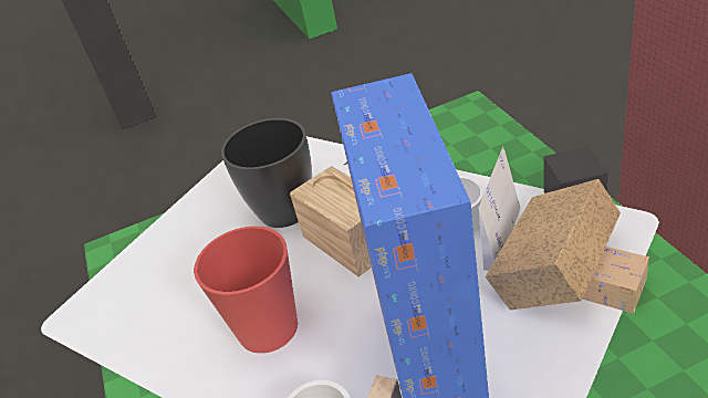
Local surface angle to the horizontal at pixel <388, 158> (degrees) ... 0
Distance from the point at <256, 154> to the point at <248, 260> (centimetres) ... 17
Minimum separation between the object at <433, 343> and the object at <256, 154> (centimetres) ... 15
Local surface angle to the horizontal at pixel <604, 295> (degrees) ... 90
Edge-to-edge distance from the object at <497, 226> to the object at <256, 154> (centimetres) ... 19
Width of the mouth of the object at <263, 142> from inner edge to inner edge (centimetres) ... 8
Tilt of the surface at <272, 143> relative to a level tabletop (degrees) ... 85
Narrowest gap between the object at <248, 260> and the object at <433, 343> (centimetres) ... 7
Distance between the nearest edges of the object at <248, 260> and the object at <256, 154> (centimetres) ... 8
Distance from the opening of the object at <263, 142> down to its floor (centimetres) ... 9
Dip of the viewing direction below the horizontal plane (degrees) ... 39
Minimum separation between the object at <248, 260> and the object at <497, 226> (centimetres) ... 17
